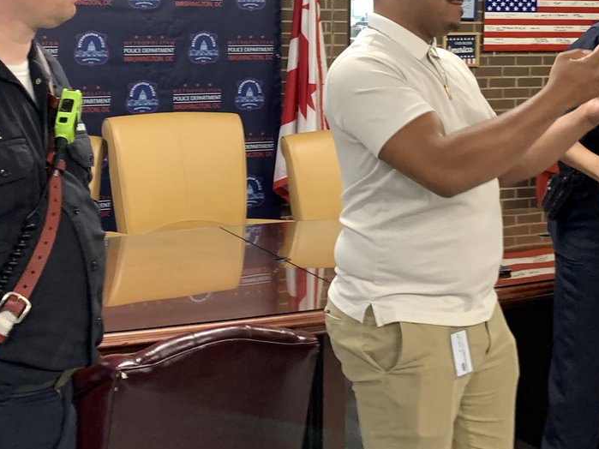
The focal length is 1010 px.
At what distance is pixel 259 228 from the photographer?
12.1ft

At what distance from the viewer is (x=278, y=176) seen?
5.13 metres

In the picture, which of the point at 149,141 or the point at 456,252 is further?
the point at 149,141

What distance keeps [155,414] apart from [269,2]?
345 cm

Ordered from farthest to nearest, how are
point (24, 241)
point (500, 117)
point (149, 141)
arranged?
point (149, 141) → point (500, 117) → point (24, 241)

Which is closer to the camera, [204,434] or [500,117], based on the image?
[500,117]

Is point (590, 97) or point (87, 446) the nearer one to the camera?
point (590, 97)

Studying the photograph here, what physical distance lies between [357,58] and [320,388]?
121 cm

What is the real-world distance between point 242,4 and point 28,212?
12.8 feet

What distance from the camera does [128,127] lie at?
152 inches

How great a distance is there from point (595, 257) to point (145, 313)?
1101 millimetres

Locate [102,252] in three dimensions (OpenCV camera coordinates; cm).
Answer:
(-29, 4, 147)

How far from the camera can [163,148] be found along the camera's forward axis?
3.90m

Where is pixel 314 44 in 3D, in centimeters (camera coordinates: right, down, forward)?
(7, -91, 509)

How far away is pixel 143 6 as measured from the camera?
4860 mm

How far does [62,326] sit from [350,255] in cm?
64

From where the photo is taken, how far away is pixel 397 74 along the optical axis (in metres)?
1.79

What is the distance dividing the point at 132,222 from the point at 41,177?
242 centimetres

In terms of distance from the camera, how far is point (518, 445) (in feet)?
11.4

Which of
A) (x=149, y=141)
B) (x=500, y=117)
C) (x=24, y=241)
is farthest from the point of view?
(x=149, y=141)

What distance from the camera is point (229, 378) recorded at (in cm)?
212

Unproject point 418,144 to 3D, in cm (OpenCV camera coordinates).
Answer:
(20, -13, 168)

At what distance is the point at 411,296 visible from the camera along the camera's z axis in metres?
1.78
